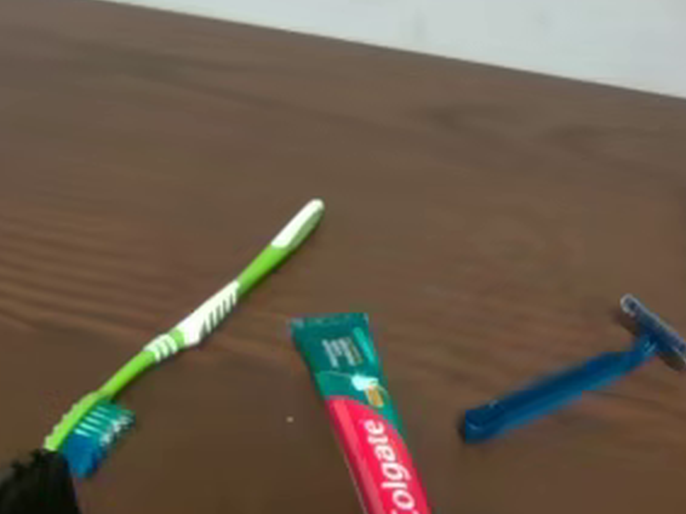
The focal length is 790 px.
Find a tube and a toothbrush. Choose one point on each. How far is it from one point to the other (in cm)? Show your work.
Tube: at (333, 338), depth ~ 32.4 cm
Toothbrush: at (83, 437), depth ~ 27.1 cm
Offset across the image ~ 8.4 cm
Depth offset = 32.4 - 27.1 = 5.3 cm
Distance = sqrt(offset across the image**2 + depth offset**2) = sqrt(8.4**2 + 5.3**2) = 9.9 cm
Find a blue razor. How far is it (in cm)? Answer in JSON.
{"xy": [553, 391], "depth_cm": 32.4}
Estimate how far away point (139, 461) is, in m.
0.276
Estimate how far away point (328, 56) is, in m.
0.581
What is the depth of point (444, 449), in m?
0.300
